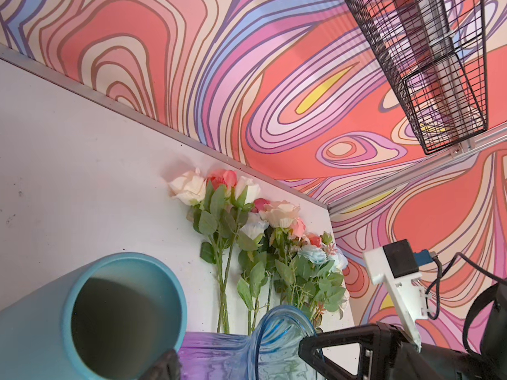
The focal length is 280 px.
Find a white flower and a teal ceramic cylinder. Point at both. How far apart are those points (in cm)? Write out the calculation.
White flower: pixel (187, 186), depth ≈ 45.2 cm
Teal ceramic cylinder: pixel (66, 349), depth ≈ 13.3 cm
Difference in the image plane ≈ 10.9 cm
Depth difference = 45.2 − 13.3 = 31.9 cm
Total distance = √(difference in the image plane² + depth difference²) = √(10.9² + 31.9²) = 33.7 cm
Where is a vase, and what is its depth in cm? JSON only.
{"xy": [242, 374], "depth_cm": 23.1}
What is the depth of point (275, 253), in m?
0.587
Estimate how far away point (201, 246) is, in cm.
48.7
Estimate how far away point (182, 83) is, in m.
0.475
